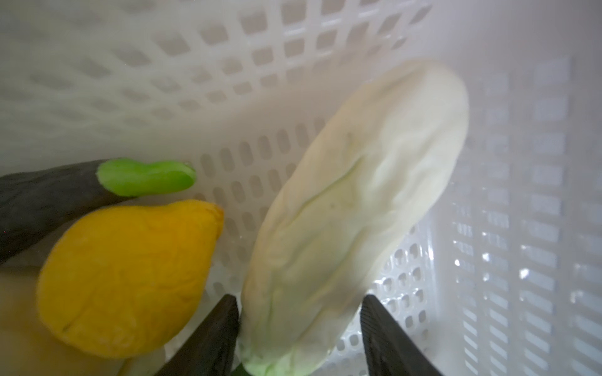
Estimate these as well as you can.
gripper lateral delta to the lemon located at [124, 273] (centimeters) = 5.6 left
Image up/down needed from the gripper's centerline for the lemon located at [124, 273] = up
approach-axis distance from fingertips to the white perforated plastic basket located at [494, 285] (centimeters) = 0.7
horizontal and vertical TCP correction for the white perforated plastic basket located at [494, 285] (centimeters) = 9.3 right / 0.5 up
